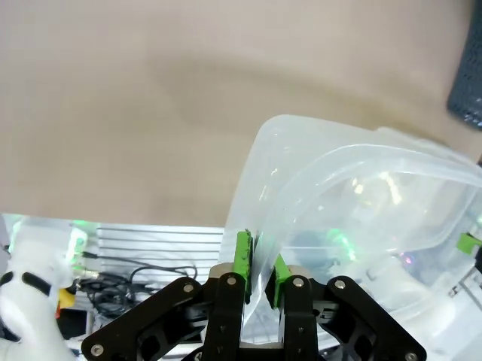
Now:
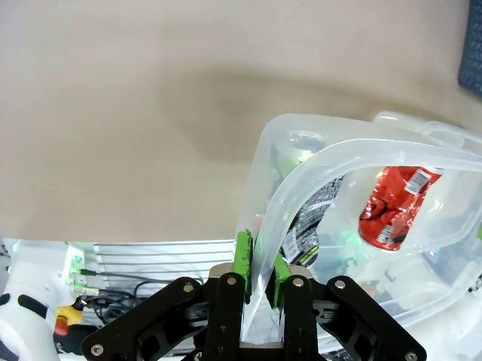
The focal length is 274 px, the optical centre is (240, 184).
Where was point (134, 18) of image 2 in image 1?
[184, 21]
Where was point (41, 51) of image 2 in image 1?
[90, 37]
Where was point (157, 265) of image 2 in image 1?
[154, 252]
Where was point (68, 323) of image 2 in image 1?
[61, 306]
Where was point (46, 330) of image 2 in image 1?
[49, 308]
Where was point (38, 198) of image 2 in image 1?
[62, 176]
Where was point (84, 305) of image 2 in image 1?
[78, 289]
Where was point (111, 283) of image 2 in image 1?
[108, 267]
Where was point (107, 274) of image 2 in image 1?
[107, 258]
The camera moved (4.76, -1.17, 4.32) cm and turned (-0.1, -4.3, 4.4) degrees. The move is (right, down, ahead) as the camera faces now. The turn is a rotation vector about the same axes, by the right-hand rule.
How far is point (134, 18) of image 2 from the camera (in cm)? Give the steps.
Match in image 1: (184, 21)
Lens distortion: too large to triangulate
Estimated depth ≈ 21.6 cm
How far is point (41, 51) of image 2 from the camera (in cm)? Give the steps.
Match in image 1: (90, 37)
Lens distortion: too large to triangulate
Estimated depth ≈ 20.2 cm
